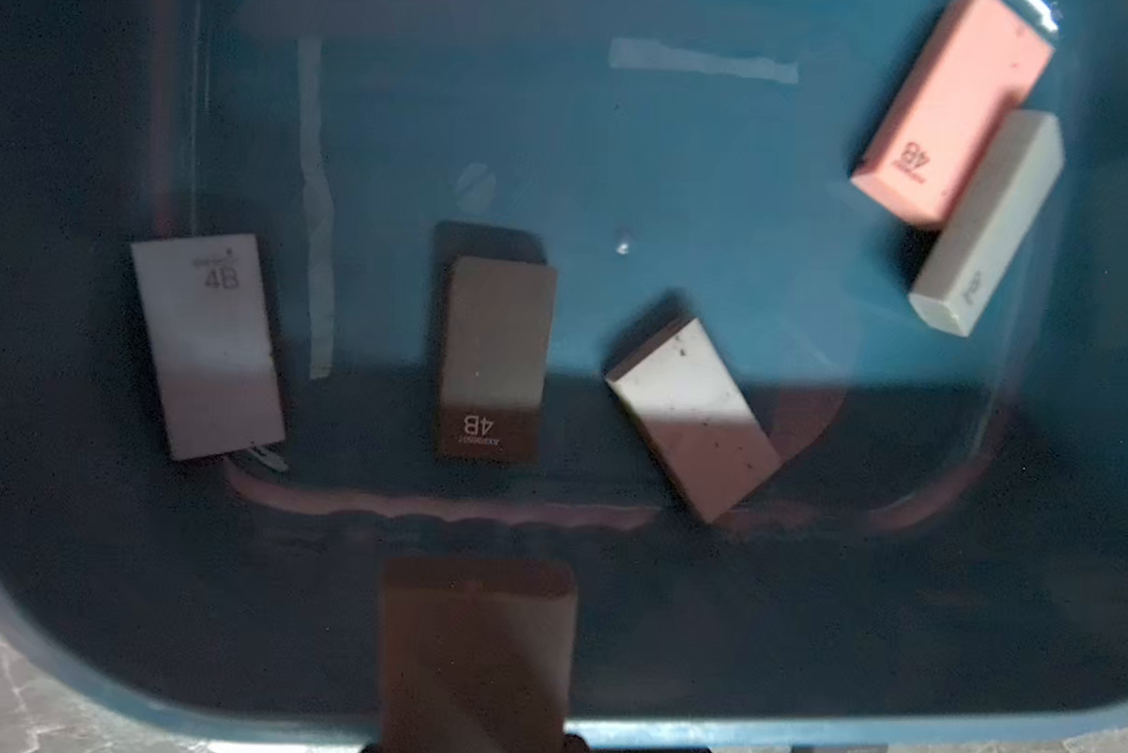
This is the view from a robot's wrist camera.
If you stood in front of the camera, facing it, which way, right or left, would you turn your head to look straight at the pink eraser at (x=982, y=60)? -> Left
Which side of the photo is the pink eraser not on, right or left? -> Left
